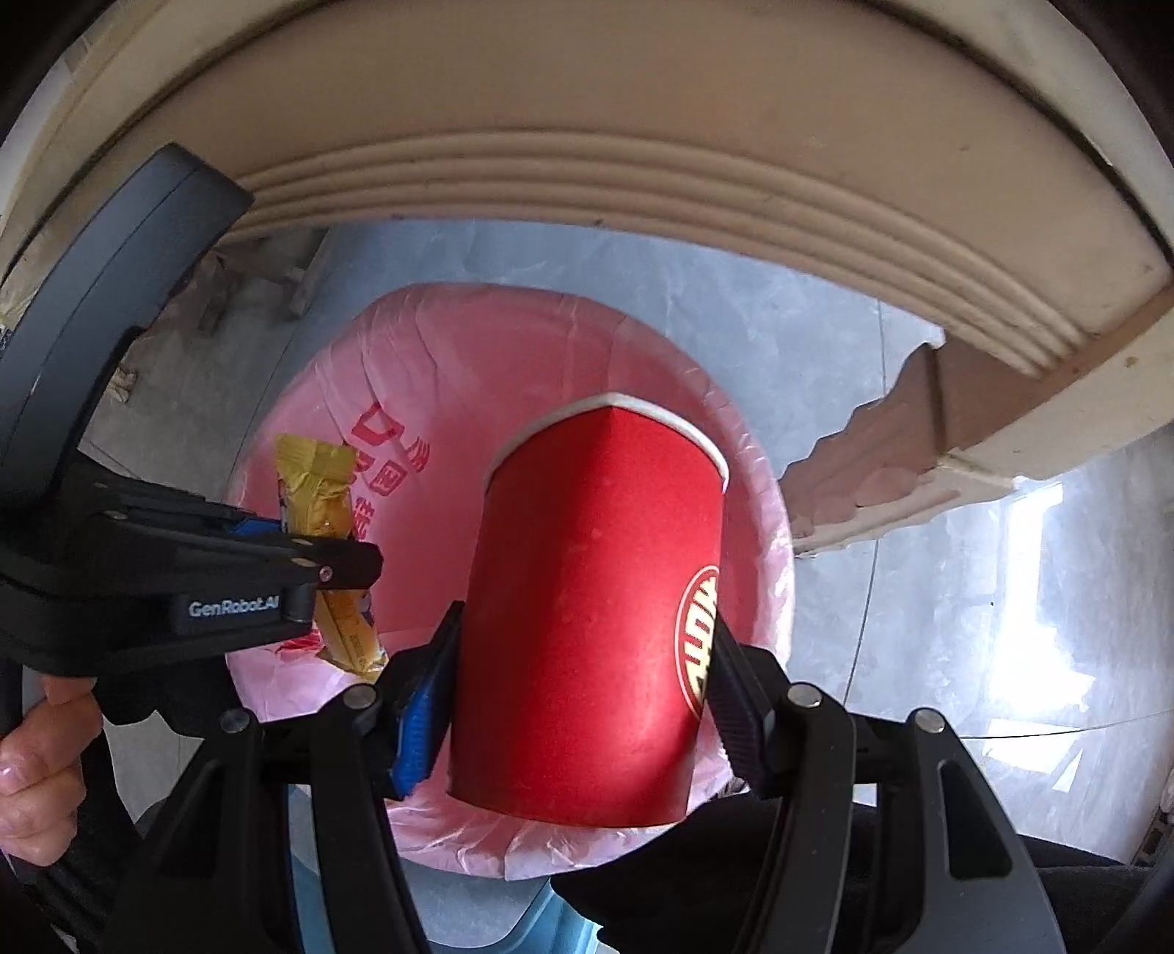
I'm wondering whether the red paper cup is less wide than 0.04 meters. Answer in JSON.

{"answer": false}

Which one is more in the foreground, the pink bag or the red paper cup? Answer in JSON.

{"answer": "red paper cup"}

